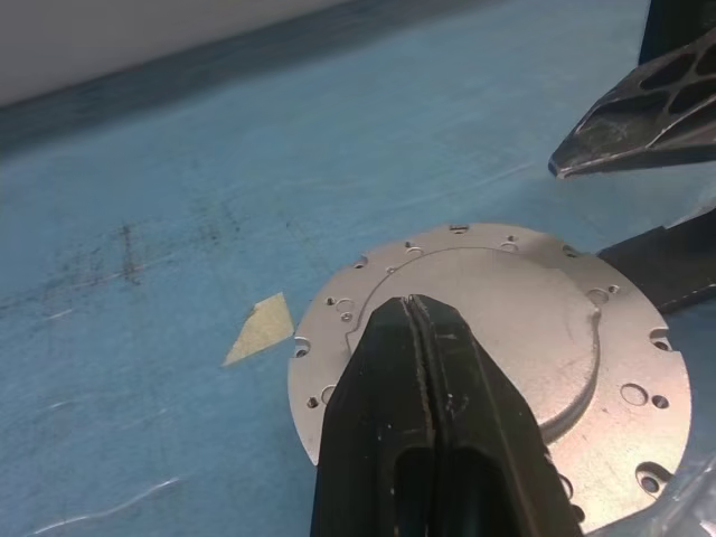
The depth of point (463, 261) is 12.9 cm.
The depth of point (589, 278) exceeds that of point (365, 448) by 6.4 cm.
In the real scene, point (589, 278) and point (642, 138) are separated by 4.1 cm, point to point.
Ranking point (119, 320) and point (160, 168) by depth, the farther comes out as point (160, 168).
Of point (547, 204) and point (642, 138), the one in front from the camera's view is point (642, 138).
